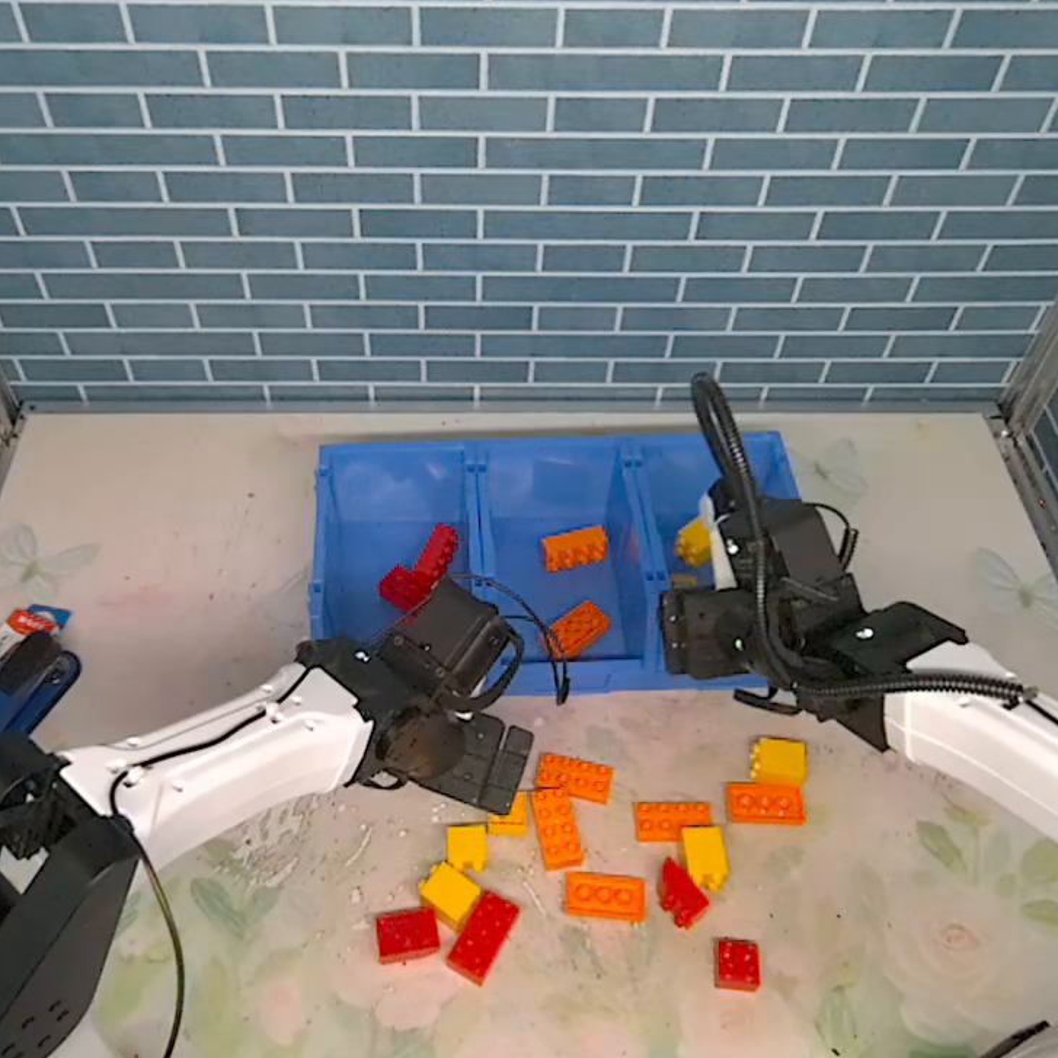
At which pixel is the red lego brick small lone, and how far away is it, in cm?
(735, 965), 83.6 cm
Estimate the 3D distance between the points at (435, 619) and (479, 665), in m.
0.047
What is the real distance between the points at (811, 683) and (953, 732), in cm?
8.7
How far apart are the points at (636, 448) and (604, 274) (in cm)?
20.6
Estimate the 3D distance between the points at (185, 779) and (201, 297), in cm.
75.9
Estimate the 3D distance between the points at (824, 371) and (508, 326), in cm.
37.9
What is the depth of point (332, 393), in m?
1.279
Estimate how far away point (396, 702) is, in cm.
63.2
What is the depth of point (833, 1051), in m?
0.815
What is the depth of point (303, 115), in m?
0.997
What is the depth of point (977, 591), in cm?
109.6
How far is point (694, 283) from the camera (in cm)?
114.6
